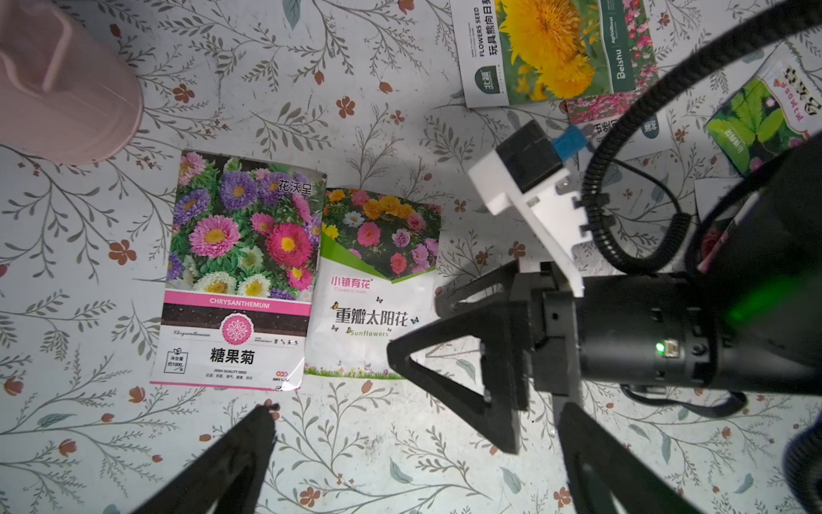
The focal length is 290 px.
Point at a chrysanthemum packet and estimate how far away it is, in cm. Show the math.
Location: (244, 249)
Endpoints: (168, 266), (313, 285)
Apparent span = √((313 - 168)² + (285 - 266)²) = 146 px
True span ≈ 11.4 cm
Depth = focal length × true span / apparent span = 290 × 11.4 / 146 = 22.6 cm
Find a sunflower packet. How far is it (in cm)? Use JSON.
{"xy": [537, 50], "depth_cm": 27.9}
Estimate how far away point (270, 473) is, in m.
0.241
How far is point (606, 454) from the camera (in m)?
0.071
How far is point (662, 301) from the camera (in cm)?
14.3
